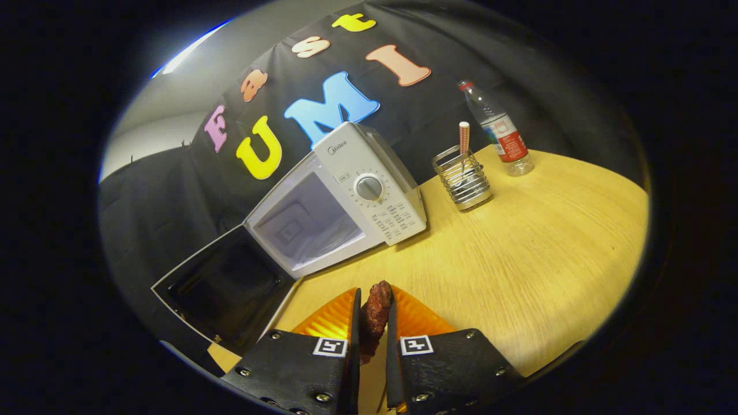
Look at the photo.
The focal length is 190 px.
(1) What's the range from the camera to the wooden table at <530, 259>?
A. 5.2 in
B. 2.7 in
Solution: A. 5.2 in
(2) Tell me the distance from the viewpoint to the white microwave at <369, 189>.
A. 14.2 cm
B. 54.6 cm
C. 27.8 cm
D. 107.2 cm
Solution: C. 27.8 cm
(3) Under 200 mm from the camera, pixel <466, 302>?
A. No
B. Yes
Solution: B. Yes
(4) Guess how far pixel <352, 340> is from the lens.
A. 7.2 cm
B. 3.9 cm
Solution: A. 7.2 cm
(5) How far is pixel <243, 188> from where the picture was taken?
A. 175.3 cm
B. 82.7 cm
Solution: B. 82.7 cm
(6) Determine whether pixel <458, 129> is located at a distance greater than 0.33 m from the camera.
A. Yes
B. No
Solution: A. Yes
